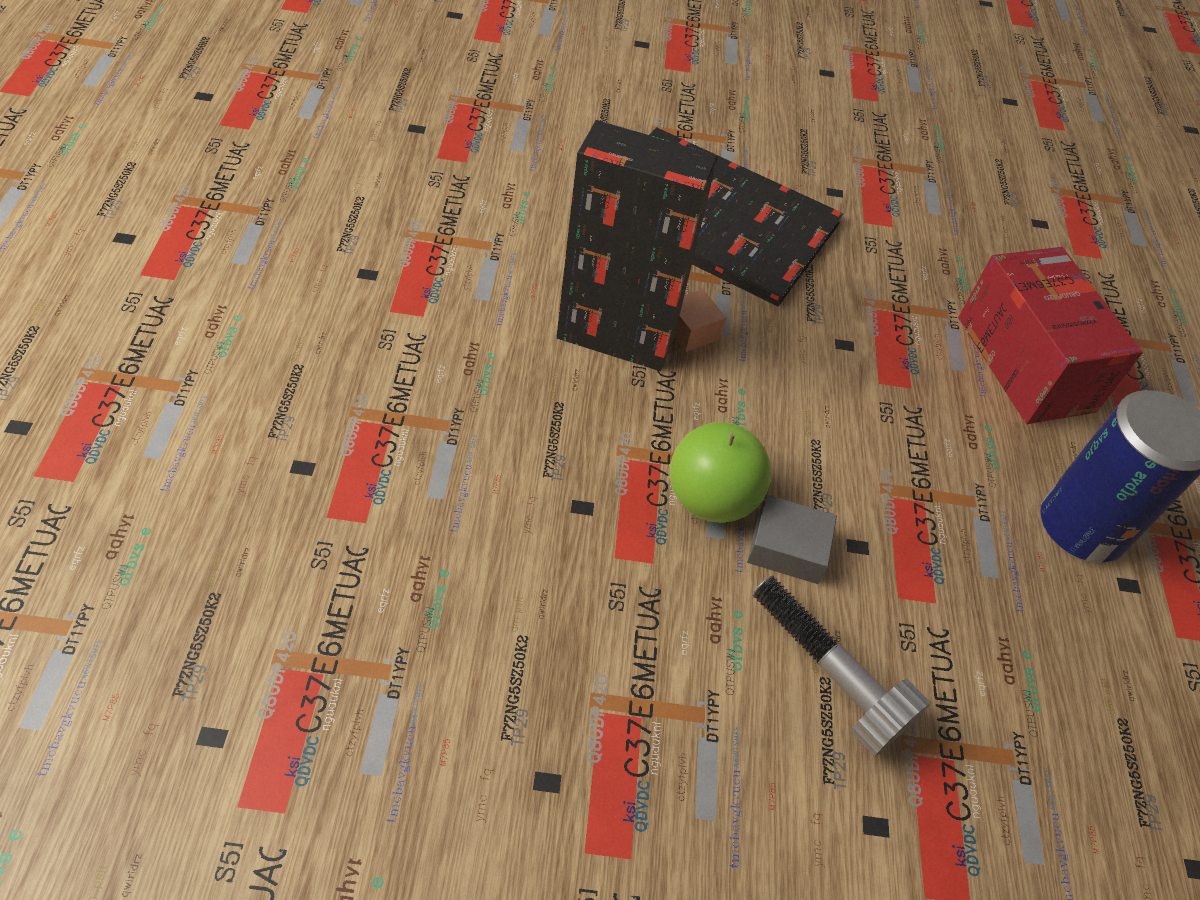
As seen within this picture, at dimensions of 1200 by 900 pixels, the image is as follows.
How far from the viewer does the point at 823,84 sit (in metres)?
1.09

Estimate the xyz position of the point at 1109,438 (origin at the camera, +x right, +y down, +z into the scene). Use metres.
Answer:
(0.335, -0.008, 0.690)

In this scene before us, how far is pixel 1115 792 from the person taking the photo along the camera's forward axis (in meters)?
0.65

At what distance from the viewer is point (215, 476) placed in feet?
2.36

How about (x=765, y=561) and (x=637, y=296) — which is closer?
(x=765, y=561)

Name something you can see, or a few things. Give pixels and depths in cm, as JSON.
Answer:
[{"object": "box", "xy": [631, 242], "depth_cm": 73.3}, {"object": "bolt", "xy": [847, 672], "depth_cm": 64.7}]

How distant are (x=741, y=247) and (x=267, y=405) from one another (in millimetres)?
416

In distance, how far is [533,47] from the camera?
3.520ft

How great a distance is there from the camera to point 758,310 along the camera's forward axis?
2.878 ft

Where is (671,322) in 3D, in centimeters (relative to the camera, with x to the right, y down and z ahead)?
(5.3, -9.5, 77.9)

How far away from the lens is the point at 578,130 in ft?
3.27

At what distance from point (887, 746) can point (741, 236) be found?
1.500 ft

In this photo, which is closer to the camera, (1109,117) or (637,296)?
(637,296)

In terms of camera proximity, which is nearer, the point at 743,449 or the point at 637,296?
the point at 743,449

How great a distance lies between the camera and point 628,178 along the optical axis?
693mm

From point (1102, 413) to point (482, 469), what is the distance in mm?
502

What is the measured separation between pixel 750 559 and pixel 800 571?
35 mm

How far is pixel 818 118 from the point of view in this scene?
105.3cm
